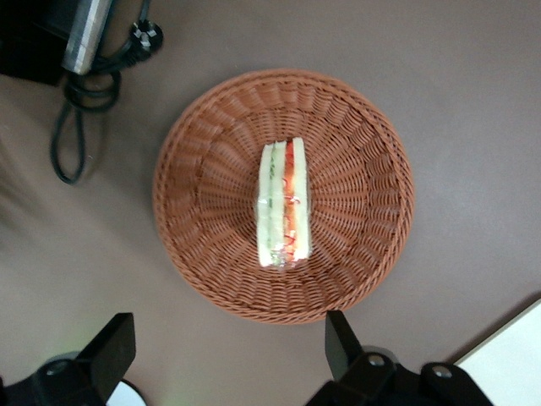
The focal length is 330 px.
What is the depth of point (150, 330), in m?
0.479
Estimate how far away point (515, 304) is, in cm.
42.8
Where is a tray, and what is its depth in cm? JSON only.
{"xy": [516, 360], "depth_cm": 44.3}
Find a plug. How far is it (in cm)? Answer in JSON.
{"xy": [146, 36], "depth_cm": 36.5}
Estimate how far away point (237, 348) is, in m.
0.475
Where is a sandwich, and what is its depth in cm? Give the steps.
Location: (285, 203)
Opposite edges: (256, 203), (308, 201)
Apparent size = sqrt((308 - 256)^2 + (203 - 201)^2) = 52 px
Physical size ≈ 5.3 cm
Distance = focal length * physical size / apparent size = 330 * 5.3 / 52 = 33.6 cm
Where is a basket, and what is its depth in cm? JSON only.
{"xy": [203, 228], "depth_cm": 42.4}
